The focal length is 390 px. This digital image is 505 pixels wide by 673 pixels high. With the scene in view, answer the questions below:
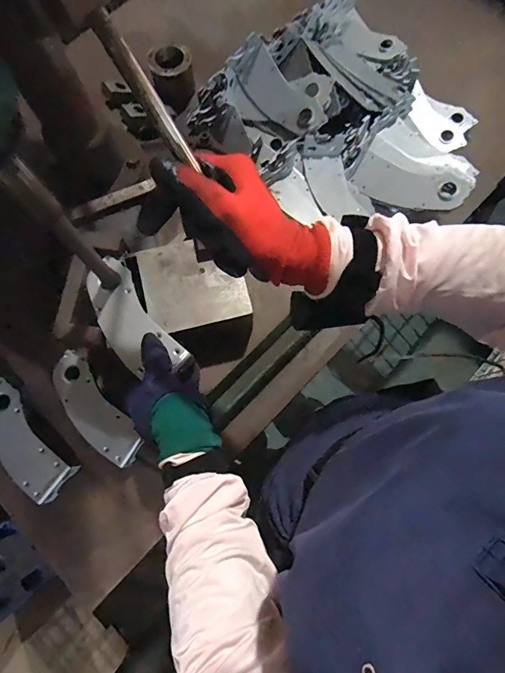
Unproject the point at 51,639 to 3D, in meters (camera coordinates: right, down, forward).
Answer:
(-0.450, 0.678, 0.864)

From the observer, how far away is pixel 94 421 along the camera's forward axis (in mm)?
546

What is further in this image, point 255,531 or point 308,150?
point 308,150

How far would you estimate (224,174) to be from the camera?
0.886 ft

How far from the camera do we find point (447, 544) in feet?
0.633

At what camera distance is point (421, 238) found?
289mm

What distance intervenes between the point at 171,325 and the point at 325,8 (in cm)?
67.3

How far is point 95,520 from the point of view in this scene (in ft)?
1.805

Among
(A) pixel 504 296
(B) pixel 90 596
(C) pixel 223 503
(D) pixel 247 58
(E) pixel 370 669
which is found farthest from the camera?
(D) pixel 247 58

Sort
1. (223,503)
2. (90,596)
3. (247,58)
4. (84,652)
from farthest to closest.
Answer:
(84,652), (247,58), (90,596), (223,503)

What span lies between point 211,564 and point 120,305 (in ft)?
0.997

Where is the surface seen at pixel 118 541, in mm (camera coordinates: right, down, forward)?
(-190, 290, 545)

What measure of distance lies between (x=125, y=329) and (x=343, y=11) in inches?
28.44

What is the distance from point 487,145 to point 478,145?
2.2 centimetres

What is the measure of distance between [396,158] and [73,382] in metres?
0.603

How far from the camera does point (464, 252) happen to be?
0.941 ft

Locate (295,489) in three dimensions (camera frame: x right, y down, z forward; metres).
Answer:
(0.044, 0.154, 0.388)

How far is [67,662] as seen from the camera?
2.807ft

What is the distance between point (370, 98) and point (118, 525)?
77.7 cm

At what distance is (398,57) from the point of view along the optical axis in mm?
672

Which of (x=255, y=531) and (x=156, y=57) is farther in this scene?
(x=156, y=57)

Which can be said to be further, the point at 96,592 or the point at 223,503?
the point at 96,592

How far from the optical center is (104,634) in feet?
3.389
